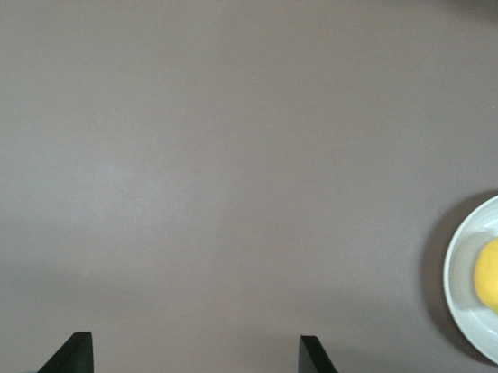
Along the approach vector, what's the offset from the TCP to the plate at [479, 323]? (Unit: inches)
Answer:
8.1
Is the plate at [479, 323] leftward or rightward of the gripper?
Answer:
right
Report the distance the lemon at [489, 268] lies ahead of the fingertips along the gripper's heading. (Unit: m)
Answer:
0.184
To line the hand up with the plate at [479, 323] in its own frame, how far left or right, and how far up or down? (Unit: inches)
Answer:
right: 11.5; down: 2.7
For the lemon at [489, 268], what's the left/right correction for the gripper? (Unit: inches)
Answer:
right: 11.1
